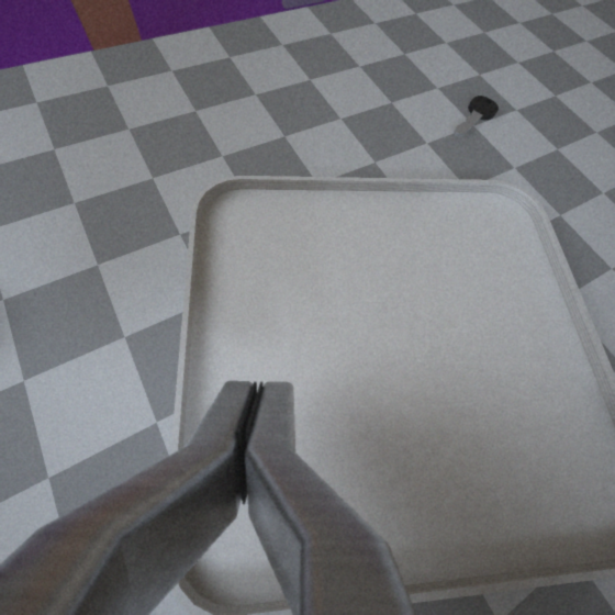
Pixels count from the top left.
The z-distance from the camera to the tray at (406, 377) is 141 mm.
The depth of pixel (589, 247) is 182 mm.
From the viewpoint of this photo, pixel (280, 319) is 146 mm away.
Between the key at (478, 112) and the tray at (406, 377), the distance is 185 mm.
The camera sees the key at (478, 112) at a depth of 214 mm.
Between pixel (478, 11) and pixel (294, 371), the one that comes first in depth is pixel (294, 371).
Between pixel (89, 299) and pixel (233, 20), the greater distance from the camera belongs to pixel (233, 20).
